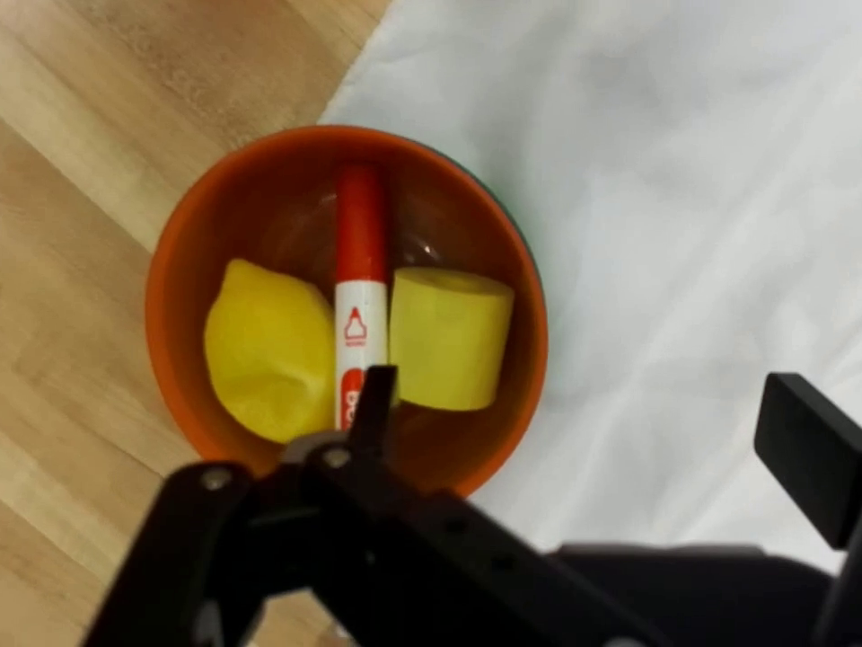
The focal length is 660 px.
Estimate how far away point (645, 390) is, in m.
0.253
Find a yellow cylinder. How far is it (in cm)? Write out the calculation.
Pixel: (452, 336)
Opposite edges: (437, 409), (456, 271)
Apparent size = sqrt((456 - 437)**2 + (409 - 271)**2) = 139 px
True size ~ 4.4 cm
Depth = focal length * true size / apparent size = 660 * 4.4 / 139 = 20.9 cm
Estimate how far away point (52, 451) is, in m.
0.276
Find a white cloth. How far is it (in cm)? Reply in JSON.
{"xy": [696, 225], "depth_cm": 23.7}
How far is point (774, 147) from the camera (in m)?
0.230
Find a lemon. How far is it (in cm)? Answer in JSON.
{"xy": [269, 351], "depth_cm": 19.9}
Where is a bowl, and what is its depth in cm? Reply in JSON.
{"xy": [264, 180], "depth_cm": 20.3}
